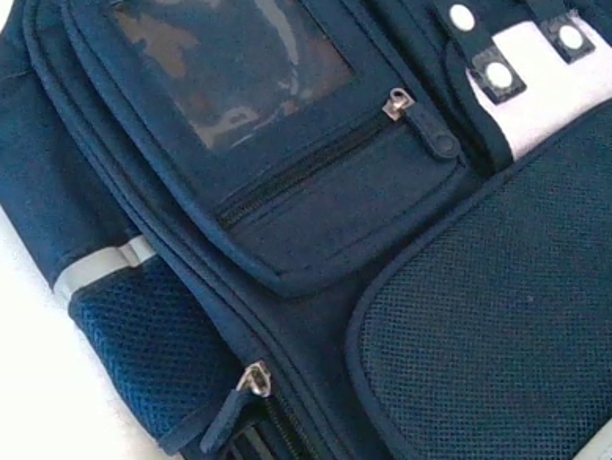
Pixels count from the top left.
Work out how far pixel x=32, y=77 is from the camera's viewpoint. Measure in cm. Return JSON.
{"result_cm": 26.0}
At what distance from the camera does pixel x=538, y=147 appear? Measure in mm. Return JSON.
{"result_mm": 282}
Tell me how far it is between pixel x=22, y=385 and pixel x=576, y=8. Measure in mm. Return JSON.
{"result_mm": 329}
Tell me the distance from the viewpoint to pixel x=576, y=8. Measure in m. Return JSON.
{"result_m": 0.333}
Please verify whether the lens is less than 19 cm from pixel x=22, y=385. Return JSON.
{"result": false}
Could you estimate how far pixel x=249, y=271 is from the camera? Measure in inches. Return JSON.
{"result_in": 9.1}
